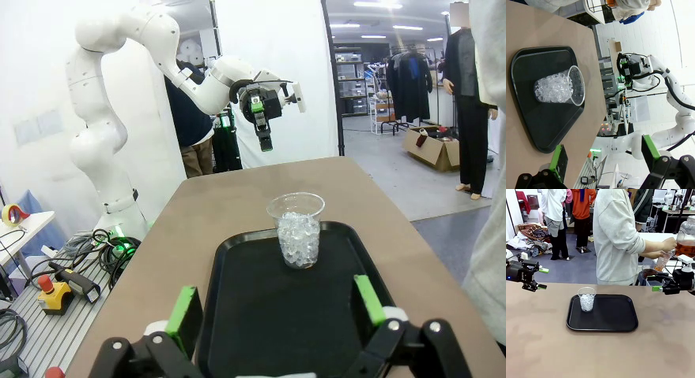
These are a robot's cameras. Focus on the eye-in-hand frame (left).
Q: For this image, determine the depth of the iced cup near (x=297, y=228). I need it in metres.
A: 0.42 m
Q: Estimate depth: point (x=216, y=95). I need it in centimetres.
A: 73 cm
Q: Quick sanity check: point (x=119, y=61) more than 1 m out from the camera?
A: yes
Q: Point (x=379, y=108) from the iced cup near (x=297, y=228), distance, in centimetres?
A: 467 cm
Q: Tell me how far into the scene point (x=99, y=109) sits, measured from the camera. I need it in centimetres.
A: 72 cm
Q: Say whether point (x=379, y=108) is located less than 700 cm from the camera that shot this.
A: yes
